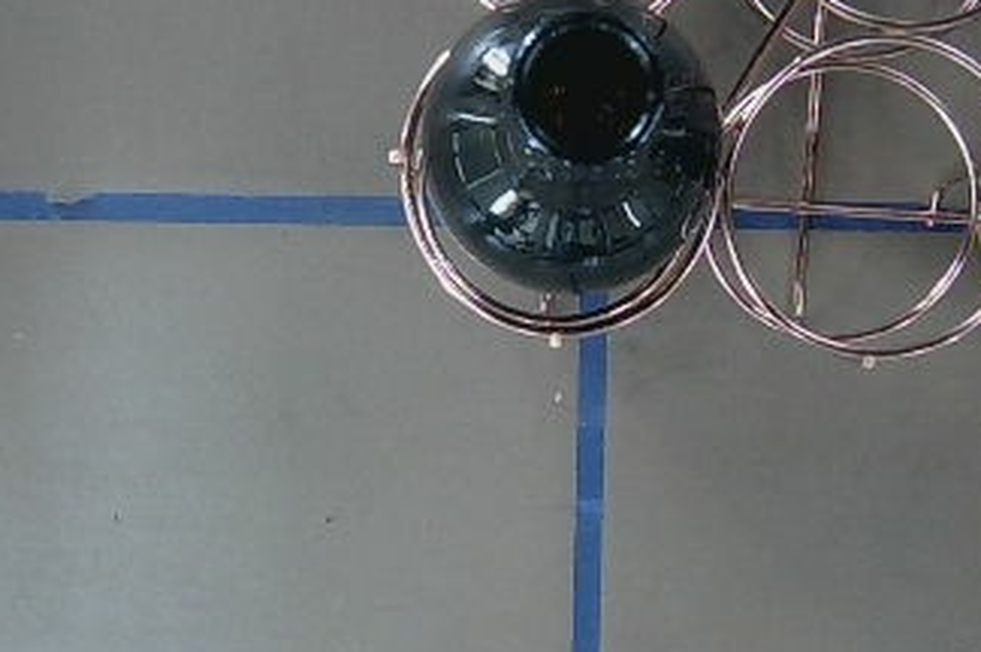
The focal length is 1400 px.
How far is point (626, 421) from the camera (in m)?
0.495
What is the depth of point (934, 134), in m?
0.486
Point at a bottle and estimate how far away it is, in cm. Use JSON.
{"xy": [571, 125], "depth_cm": 23.1}
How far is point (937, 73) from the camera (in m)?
0.483
